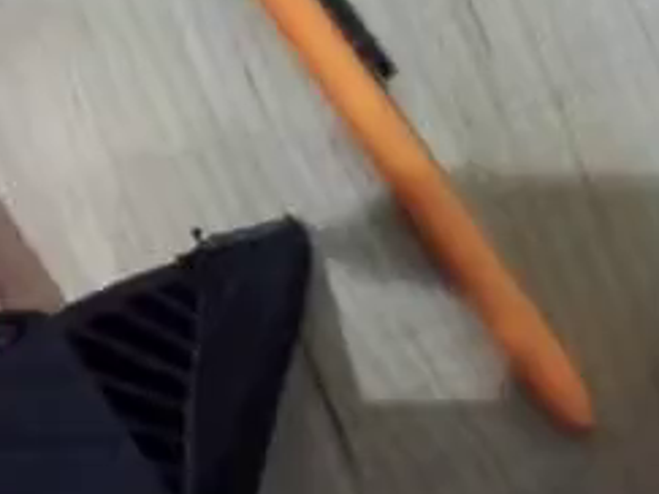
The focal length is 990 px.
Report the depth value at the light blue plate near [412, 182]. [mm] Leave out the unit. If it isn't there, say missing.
missing
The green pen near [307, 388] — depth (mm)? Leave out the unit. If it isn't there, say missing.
missing
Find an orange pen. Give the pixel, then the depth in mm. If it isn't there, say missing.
[386, 137], 204 millimeters
